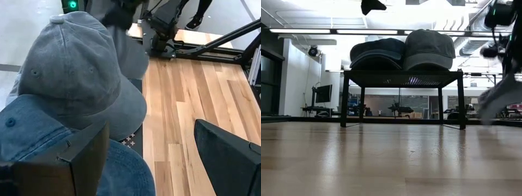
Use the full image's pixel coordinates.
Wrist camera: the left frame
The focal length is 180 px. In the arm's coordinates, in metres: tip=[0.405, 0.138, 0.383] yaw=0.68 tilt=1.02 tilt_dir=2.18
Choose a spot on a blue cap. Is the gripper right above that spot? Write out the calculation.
Blue cap: at (12, 136)
Where the gripper would land: (130, 191)
Offset right in the picture: about -0.124 m
Offset up in the picture: about 0.023 m
Picture right, in the arm's axes = (cos(yaw), sin(yaw)) = (cos(0.68), sin(0.68)) = (0.778, 0.629)
Picture up, in the arm's axes = (-sin(yaw), cos(yaw)) = (-0.629, 0.778)
Move = offset right * picture right + offset up * picture up = -0.124 * (0.778, 0.629) + 0.023 * (-0.629, 0.778) = (-0.111, -0.060) m
Target = tip + move = (0.405, 0.138) + (-0.111, -0.060) = (0.294, 0.078) m
Distance to move = sqrt((-0.111)^2 + (-0.060)^2) = 0.126 m
Lined up (within 0.02 m)? 0.126 >= 0.02, so no
